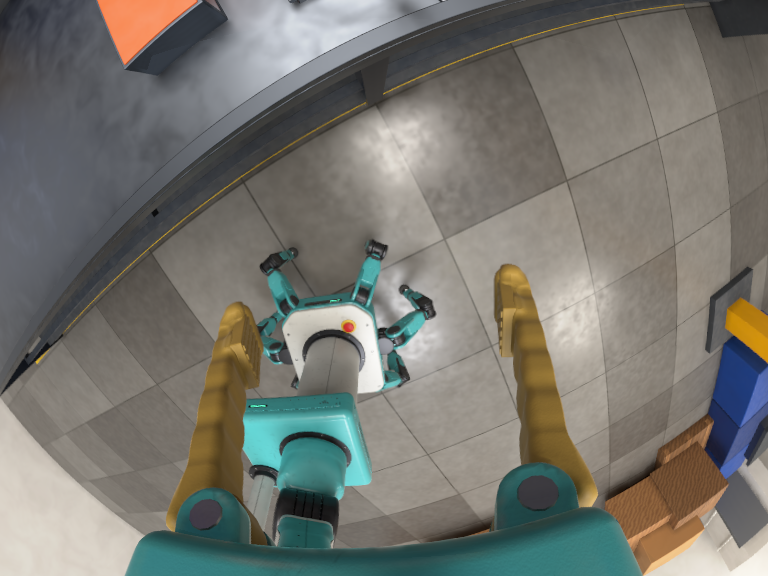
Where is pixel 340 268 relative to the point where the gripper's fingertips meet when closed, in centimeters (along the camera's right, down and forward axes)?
(-17.5, -9.2, 124.1)

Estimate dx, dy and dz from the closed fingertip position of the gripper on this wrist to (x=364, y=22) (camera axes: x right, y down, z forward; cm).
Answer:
(-1.9, -34.4, 16.4)

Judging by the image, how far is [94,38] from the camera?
0.300 metres

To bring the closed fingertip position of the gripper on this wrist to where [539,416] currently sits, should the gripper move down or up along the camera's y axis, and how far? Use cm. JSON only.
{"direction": "down", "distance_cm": 2.3}

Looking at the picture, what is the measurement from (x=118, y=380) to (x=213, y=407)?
2337mm

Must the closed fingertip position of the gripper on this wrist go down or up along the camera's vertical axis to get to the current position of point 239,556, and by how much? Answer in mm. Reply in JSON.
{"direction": "down", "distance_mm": 37}

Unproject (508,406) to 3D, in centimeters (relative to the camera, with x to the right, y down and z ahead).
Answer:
(70.6, 67.2, 178.3)

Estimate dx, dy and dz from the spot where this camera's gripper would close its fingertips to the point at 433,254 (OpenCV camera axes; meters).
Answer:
(0.210, -0.149, 1.225)

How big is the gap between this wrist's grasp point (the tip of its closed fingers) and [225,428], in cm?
9.7

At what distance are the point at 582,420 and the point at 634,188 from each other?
1484 millimetres

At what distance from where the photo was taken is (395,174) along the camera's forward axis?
1263 mm

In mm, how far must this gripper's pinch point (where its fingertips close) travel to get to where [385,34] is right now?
341

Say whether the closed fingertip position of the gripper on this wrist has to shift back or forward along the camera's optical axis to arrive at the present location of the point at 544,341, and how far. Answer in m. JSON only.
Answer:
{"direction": "back", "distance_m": 0.064}

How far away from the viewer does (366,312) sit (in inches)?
41.05

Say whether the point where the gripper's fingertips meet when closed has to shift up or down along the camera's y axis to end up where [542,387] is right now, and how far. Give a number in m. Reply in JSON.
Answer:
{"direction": "down", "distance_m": 0.018}

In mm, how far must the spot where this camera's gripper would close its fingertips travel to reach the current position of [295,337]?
944

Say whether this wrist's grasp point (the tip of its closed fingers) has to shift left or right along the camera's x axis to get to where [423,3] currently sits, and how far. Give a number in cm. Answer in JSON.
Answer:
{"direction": "right", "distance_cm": 5.6}

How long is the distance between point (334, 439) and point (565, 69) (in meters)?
1.536

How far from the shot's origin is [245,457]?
1938 millimetres

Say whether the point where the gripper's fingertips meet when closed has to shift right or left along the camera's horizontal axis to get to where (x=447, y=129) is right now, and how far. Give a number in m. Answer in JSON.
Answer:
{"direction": "right", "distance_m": 0.246}
